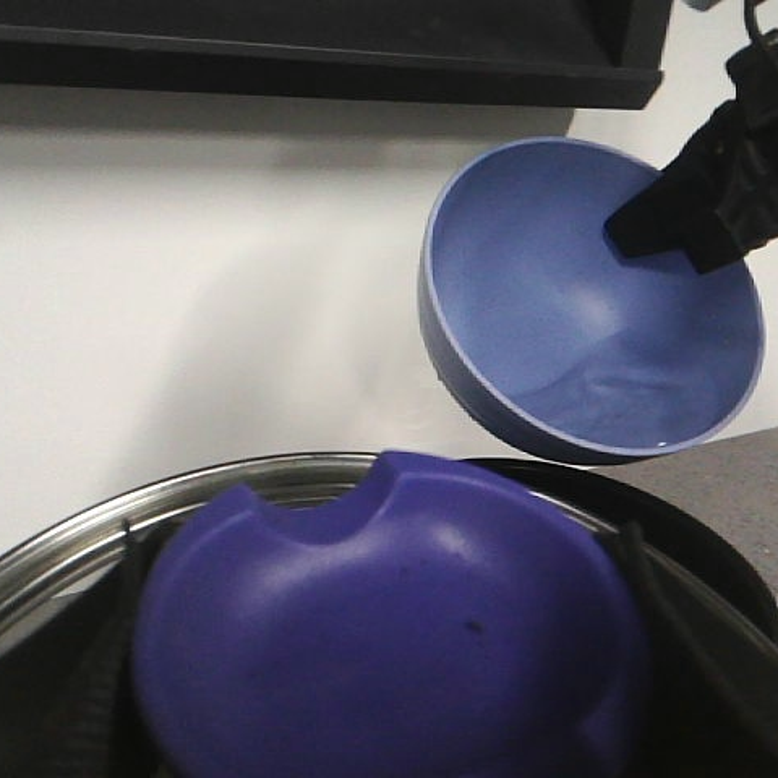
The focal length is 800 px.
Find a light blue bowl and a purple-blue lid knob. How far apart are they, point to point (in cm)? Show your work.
Light blue bowl: pixel (590, 355), depth ≈ 36.8 cm
Purple-blue lid knob: pixel (428, 624), depth ≈ 8.8 cm
Gap across the image ≈ 9.2 cm
Depth gap = 36.8 − 8.8 = 28.0 cm
Distance = √(gap across the image² + depth gap²) = √(9.2² + 28.0²) = 29.5 cm
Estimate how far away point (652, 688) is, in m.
0.084
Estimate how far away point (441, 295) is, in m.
0.352
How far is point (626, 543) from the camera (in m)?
0.097
